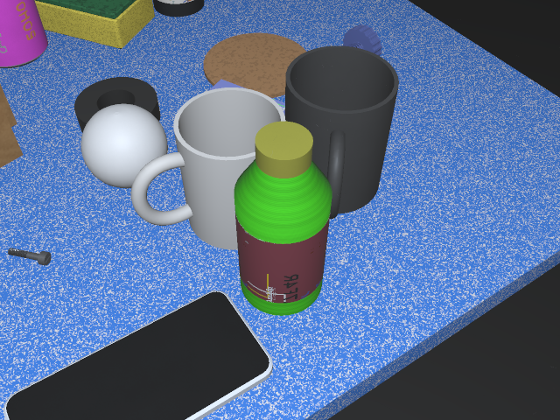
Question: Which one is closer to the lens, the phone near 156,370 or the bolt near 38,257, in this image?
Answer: phone

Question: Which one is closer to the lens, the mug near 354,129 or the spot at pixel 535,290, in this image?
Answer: mug near 354,129

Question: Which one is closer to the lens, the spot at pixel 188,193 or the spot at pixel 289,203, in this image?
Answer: spot at pixel 289,203

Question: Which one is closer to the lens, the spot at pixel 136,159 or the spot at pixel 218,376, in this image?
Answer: spot at pixel 218,376

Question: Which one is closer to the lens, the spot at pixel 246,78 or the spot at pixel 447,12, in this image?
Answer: spot at pixel 246,78

